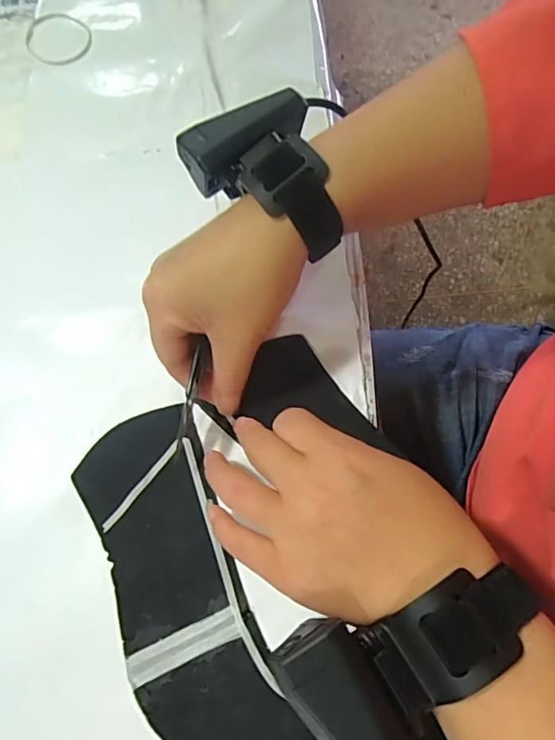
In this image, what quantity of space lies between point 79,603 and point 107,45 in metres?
0.429

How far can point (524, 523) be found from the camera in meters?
0.323

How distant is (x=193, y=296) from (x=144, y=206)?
0.150 m

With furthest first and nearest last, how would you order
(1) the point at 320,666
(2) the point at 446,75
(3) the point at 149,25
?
(3) the point at 149,25 → (2) the point at 446,75 → (1) the point at 320,666

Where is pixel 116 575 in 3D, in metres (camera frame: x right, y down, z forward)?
(-0.088, 0.113, 0.272)

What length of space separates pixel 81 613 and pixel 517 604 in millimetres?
216

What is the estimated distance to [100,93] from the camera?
40.8cm

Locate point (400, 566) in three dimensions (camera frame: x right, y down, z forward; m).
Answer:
(0.050, 0.080, 0.199)

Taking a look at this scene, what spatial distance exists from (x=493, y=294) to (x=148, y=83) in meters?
0.907

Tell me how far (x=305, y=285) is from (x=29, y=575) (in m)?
0.236

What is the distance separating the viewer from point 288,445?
0.799ft

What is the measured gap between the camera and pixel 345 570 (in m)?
0.204

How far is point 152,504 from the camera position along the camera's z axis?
0.284 m

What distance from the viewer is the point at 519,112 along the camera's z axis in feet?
0.768

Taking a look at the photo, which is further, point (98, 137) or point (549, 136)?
point (98, 137)

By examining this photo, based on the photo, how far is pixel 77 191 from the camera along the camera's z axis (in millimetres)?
373

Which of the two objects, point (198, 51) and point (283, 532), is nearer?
point (283, 532)

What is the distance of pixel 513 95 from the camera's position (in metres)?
0.232

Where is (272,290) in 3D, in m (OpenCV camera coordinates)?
(-0.002, -0.041, 0.257)

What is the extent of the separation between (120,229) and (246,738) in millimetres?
322

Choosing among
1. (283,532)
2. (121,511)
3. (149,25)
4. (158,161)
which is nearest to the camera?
(283,532)

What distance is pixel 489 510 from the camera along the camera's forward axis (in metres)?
0.352

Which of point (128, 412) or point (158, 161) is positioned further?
point (158, 161)
